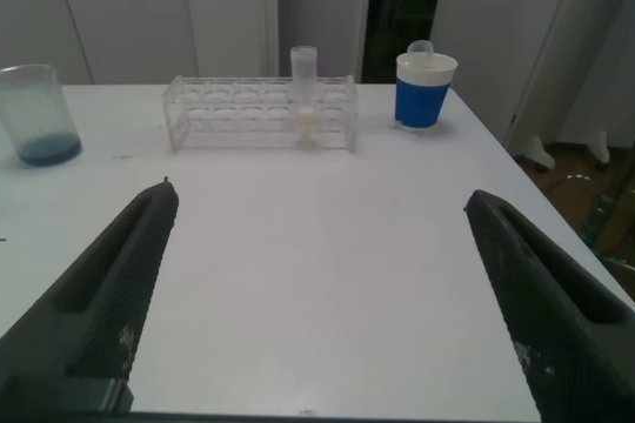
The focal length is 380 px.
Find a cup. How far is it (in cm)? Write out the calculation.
Pixel: (22, 87)
Edge pixels: (15, 67), (47, 165)
Apparent span = √((47 − 15)² + (165 − 67)²) = 103 px
Actual span ≈ 12.0 cm
Distance = focal length × actual span / apparent span = 380 × 12.0 / 103 = 44.3 cm
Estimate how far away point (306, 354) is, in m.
0.274
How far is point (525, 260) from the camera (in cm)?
9.0
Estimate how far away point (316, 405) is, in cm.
24.6
